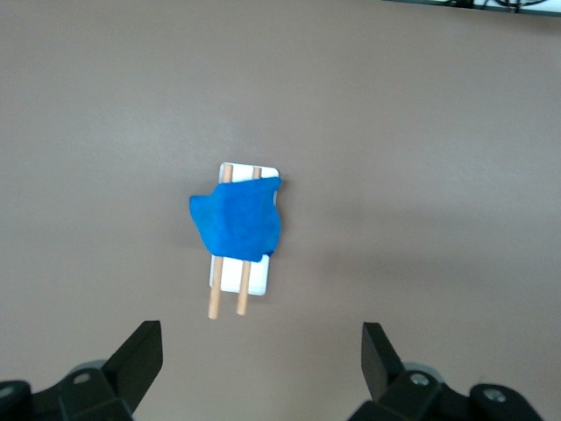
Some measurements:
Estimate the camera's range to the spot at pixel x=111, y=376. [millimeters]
Approximately 114 millimeters
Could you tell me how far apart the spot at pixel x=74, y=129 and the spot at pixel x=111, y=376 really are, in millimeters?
Approximately 652 millimeters
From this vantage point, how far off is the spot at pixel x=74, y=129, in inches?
Approximately 25 inches
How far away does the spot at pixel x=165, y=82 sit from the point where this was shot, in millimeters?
Approximately 619 millimeters
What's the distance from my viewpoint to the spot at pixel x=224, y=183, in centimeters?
Approximately 50 centimeters
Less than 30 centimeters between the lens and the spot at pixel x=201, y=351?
No
